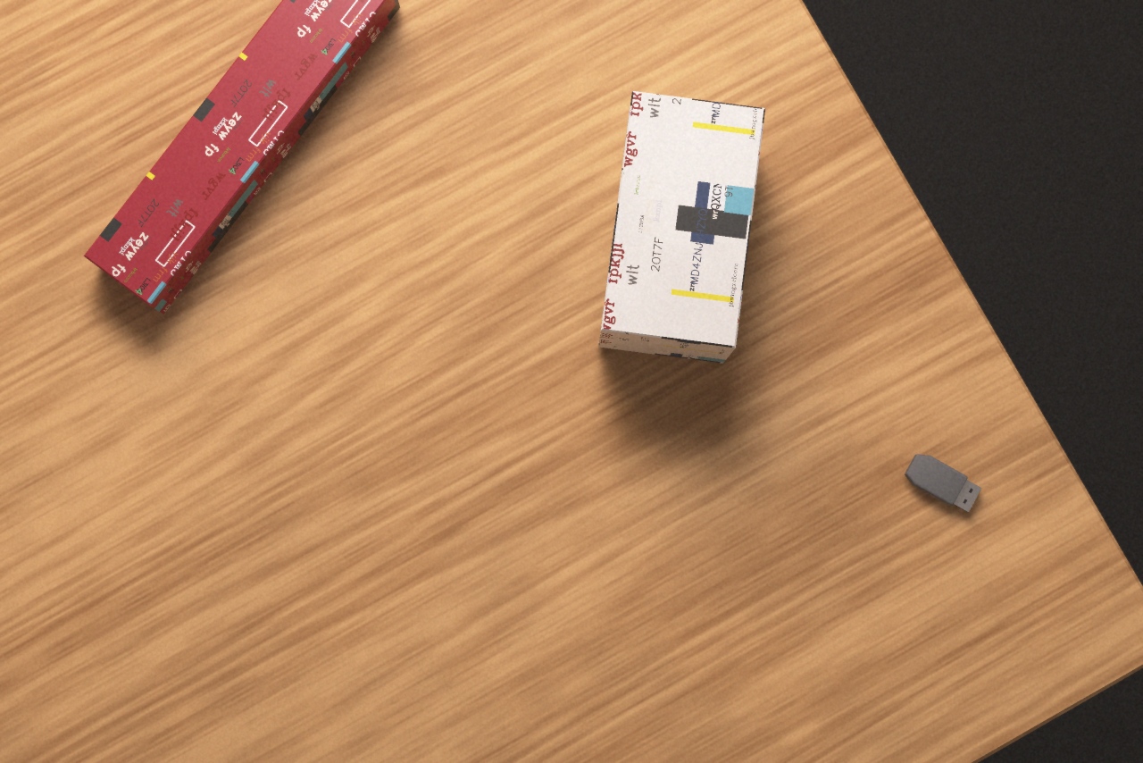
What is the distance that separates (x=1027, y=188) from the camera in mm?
1939

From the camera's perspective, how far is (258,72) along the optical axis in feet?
3.229

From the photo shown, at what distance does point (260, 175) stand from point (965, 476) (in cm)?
38.7

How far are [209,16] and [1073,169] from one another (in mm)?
1144

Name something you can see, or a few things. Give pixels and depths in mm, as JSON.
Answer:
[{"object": "box", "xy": [681, 227], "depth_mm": 936}]

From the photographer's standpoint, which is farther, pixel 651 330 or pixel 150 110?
pixel 150 110

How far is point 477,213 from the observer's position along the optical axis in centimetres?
101.4

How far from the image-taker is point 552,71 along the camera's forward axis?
1020 mm

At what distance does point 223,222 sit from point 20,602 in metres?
0.218

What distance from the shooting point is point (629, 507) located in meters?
1.000

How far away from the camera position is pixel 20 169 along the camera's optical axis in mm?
1015

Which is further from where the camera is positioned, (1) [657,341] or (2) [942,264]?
(2) [942,264]

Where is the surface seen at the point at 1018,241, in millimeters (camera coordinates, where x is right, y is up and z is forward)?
(438, 137, 1935)

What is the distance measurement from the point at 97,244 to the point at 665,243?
28.2cm

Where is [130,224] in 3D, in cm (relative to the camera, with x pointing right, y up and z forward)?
(-21.8, 7.8, 97.7)

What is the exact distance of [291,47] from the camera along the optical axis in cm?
98.5

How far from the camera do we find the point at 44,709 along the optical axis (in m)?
0.991
